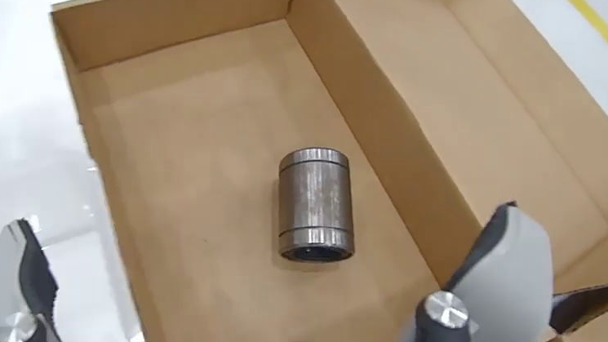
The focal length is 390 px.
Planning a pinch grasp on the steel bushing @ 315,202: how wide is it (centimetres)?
Roughly 5.0 cm
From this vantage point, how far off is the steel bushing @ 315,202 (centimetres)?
Roughly 25.3 cm
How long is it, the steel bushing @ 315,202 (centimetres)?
Roughly 8.1 cm
